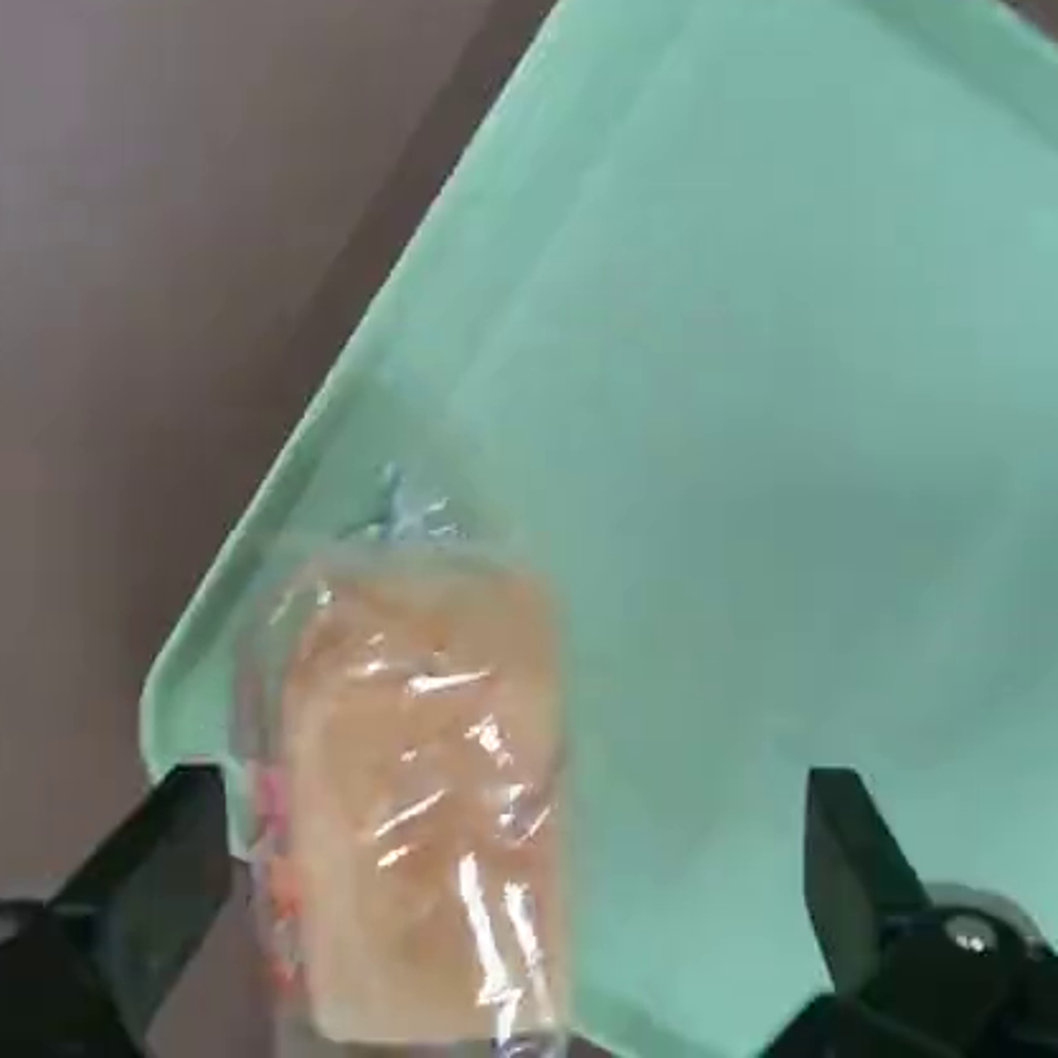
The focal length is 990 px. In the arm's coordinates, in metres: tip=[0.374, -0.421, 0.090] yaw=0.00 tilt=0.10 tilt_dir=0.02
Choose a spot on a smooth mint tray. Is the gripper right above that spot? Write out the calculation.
Smooth mint tray: pixel (975, 424)
Where the gripper would land: (519, 730)
Error right in the image ≈ 0.117 m
Error up in the image ≈ 0.048 m
Image right, in the arm's axes = (cos(yaw), sin(yaw)) = (cos(0.00), sin(0.00)) = (1.000, 0.000)
Image up, in the arm's axes = (-sin(yaw), cos(yaw)) = (0.000, 1.000)
Move = error right × image right + error up × image up = 0.117 × (1.000, 0.000) + 0.048 × (0.000, 1.000) = (0.117, 0.048) m
Target = tip + move = (0.374, -0.421) + (0.117, 0.048) = (0.491, -0.373) m
Distance to move = √(0.117² + 0.048²) = 0.126 m
Lined up (within 0.02 m)? 0.126 ≥ 0.02, so no
